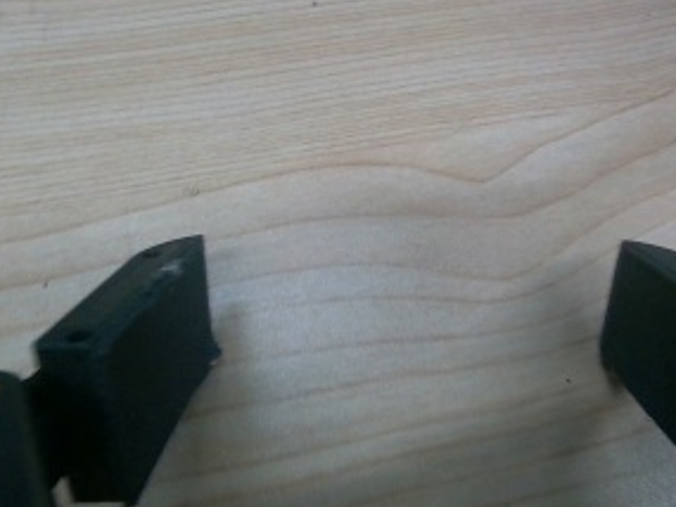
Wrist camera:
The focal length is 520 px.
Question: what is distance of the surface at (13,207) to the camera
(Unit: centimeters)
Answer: 12.2cm

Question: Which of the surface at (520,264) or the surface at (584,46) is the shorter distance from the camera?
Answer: The surface at (520,264)

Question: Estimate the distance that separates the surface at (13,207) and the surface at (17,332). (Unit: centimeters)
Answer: 3.2cm

